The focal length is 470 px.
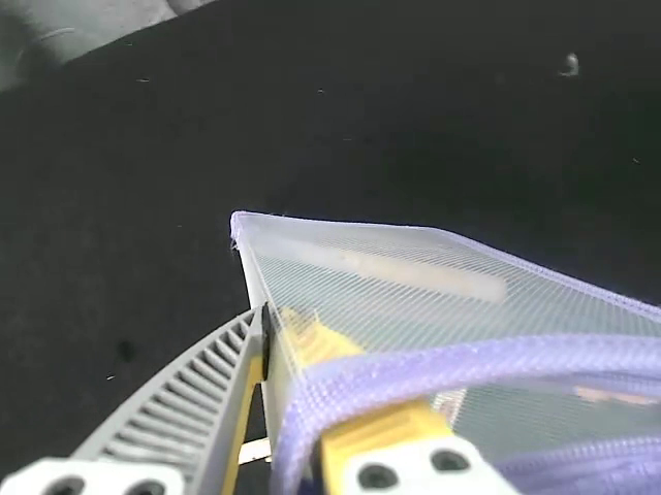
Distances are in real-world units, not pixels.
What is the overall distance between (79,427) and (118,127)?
0.880 ft

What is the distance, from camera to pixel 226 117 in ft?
1.448

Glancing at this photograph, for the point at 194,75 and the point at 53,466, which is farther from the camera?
the point at 194,75

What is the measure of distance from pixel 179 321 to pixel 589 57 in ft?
1.383

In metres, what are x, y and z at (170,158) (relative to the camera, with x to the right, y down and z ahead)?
(-0.147, -0.081, 0.431)

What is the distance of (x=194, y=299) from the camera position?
0.376m

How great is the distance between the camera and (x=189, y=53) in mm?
472

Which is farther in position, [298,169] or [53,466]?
[298,169]

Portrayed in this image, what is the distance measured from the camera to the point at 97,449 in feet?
0.262

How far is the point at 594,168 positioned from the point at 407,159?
149mm

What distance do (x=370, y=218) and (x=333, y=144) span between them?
0.080 m

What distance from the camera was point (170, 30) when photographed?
0.484 metres

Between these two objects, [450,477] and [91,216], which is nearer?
[450,477]

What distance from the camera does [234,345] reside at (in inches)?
4.73

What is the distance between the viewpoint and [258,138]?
1.408 ft

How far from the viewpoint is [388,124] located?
1.375 ft

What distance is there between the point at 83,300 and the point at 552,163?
0.404 meters

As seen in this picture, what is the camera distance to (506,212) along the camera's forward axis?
374 millimetres

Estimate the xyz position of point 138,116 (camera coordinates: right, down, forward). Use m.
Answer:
(-0.184, -0.125, 0.450)

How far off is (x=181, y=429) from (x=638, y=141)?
0.424m

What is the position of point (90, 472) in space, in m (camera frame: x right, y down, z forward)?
(-0.037, 0.035, 0.072)
